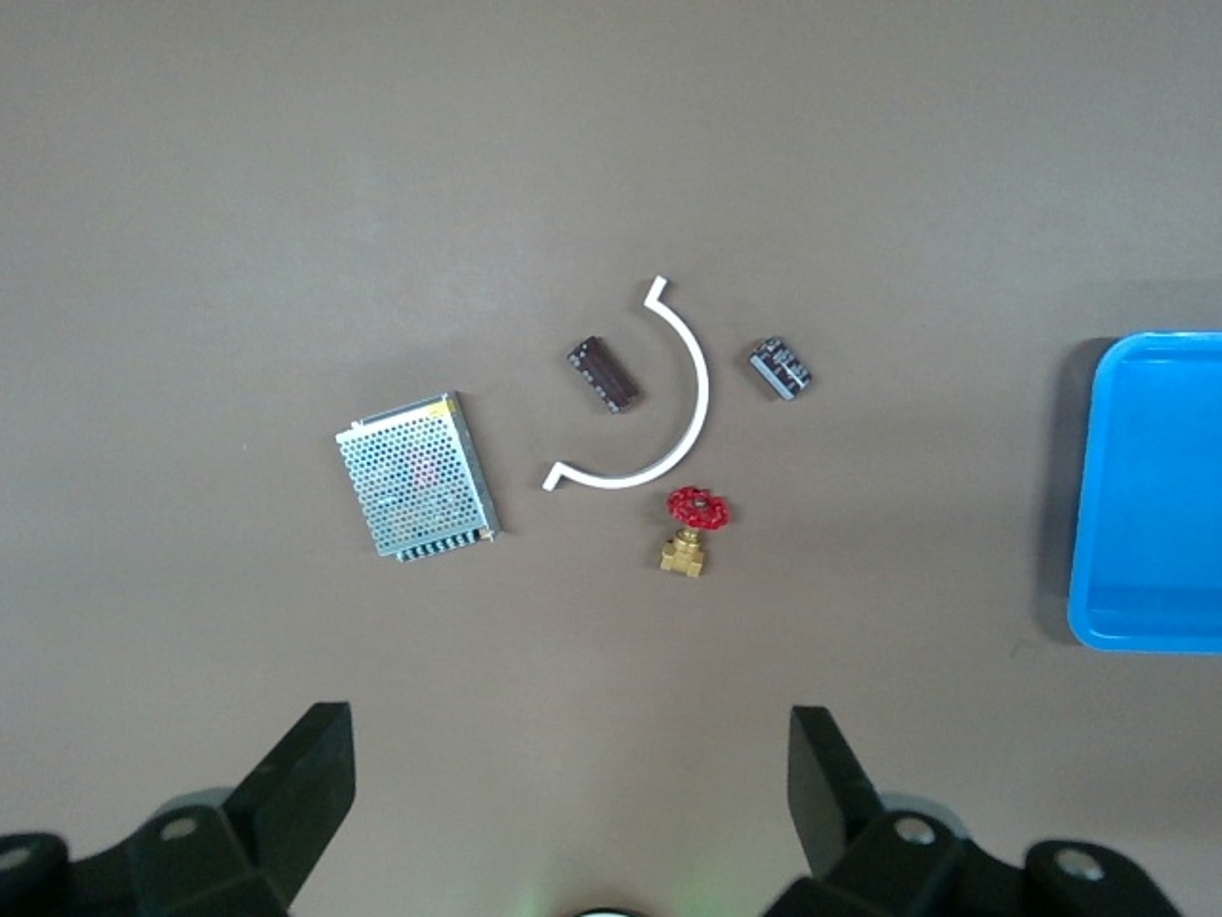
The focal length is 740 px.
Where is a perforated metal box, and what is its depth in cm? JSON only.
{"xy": [409, 457], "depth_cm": 61.3}
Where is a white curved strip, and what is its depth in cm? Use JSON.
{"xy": [652, 472], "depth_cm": 61.5}
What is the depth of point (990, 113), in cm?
57.6
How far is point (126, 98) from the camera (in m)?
0.607
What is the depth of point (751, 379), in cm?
62.2
